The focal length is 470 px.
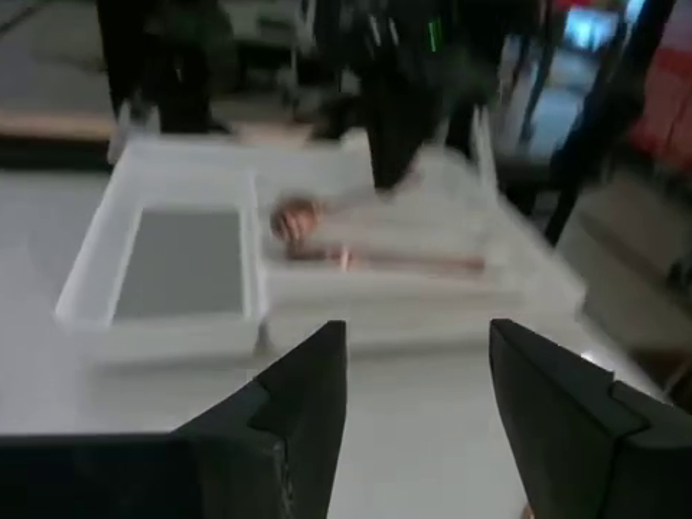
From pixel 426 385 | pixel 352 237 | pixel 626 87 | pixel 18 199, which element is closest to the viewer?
pixel 426 385

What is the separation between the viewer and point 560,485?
0.229ft

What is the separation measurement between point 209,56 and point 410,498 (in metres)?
0.47

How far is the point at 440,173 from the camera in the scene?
0.58m

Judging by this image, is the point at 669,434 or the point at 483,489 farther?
the point at 483,489

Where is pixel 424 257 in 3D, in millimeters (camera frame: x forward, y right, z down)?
(443, 75, -2)

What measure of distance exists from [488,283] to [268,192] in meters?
0.23

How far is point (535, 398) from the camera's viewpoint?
7.7 centimetres

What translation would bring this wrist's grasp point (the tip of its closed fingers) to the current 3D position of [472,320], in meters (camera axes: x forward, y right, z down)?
(0.254, 0.082, 0.028)

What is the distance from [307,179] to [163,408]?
289 mm

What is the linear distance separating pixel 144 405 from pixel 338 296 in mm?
156

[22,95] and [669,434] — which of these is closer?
[669,434]

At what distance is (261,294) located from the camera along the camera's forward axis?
1.091ft

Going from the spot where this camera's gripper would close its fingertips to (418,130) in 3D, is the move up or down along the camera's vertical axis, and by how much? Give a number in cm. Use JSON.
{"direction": "up", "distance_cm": 12.8}

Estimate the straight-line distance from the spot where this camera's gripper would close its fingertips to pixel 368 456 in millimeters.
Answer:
210

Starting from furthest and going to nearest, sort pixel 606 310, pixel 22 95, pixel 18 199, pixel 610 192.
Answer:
pixel 610 192 > pixel 22 95 > pixel 606 310 > pixel 18 199

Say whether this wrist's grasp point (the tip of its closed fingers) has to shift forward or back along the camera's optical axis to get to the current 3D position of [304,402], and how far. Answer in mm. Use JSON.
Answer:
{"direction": "back", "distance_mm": 41}

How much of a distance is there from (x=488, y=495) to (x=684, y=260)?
245.4cm

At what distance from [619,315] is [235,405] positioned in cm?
224.2

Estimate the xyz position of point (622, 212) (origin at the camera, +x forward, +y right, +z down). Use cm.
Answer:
(284.6, 175.4, -29.8)

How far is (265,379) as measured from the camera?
0.07 m

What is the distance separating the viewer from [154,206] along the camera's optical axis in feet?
1.60

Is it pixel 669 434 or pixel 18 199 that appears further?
pixel 18 199

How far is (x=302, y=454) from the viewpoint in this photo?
2.62 inches

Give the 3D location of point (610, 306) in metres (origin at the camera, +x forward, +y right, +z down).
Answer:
(1.987, 1.173, 0.208)

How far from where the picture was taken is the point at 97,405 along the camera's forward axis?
0.976 ft

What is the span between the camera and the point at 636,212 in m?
2.88
